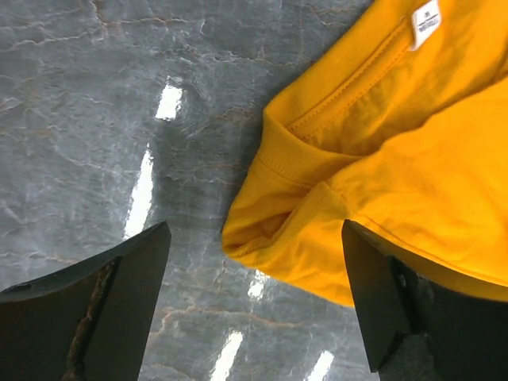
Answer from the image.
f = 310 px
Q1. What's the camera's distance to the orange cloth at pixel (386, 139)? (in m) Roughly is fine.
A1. Depth: 0.15 m.

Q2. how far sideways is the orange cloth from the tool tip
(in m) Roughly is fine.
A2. Probably 0.06 m to the right.

